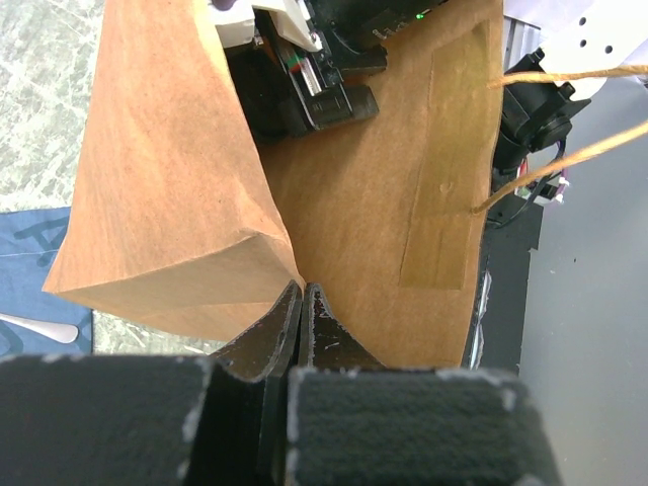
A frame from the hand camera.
Query: The spot at pixel [215, 245] closer than the spot at pixel [609, 31]?
Result: Yes.
Query: Find the distance between the spot at pixel [327, 251] and the camera. I need it in centimetres. Digits only.
Result: 27.0
Query: between the spot at pixel [59, 116] and the spot at pixel [564, 109] which is further from camera
Result: spot at pixel [59, 116]
